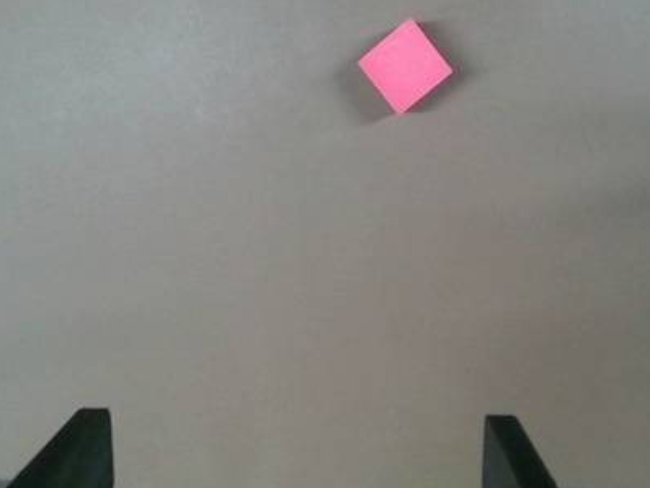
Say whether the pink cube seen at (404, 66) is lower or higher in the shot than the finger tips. In the shot, the pink cube seen at (404, 66) appears higher than the finger tips.
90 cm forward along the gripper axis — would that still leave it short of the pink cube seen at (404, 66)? no
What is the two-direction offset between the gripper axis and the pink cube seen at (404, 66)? It's 0.067 m right and 0.154 m up.
